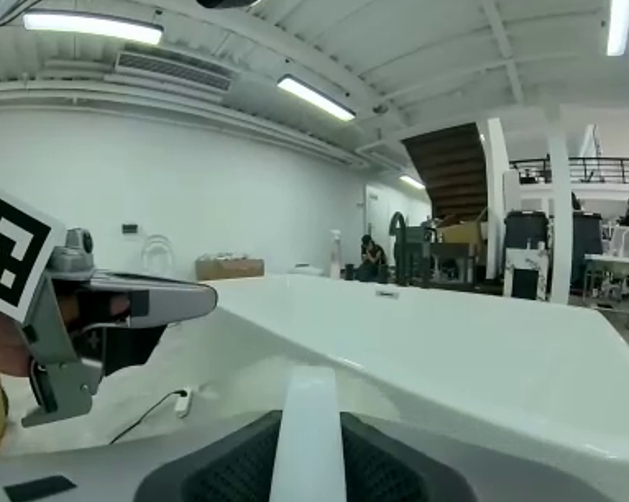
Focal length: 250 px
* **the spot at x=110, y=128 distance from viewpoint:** 2.448 metres.
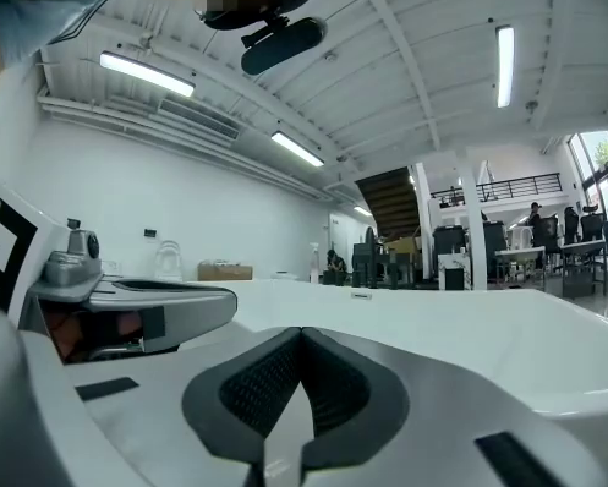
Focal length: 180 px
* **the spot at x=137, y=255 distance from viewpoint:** 2.161 metres.
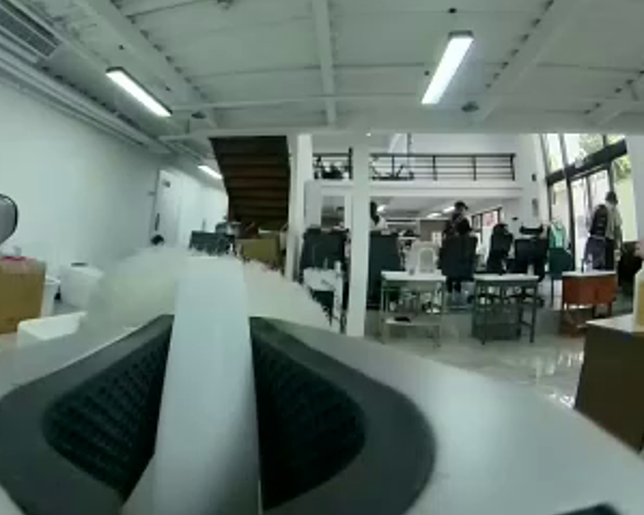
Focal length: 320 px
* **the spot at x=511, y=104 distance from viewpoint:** 3.935 metres.
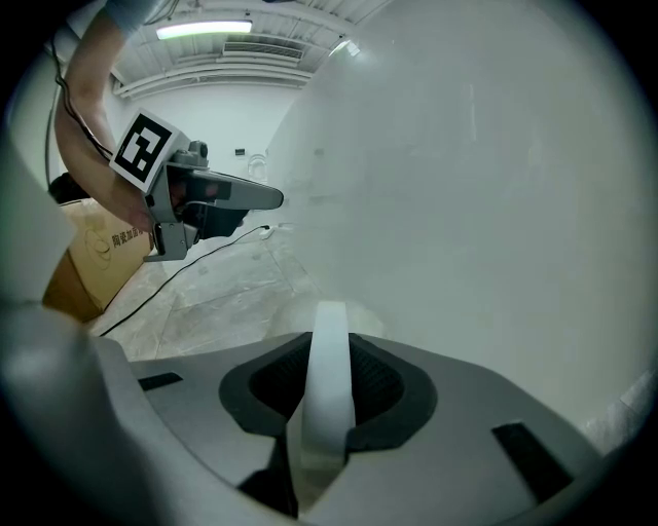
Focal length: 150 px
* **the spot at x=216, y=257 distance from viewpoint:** 0.662 metres.
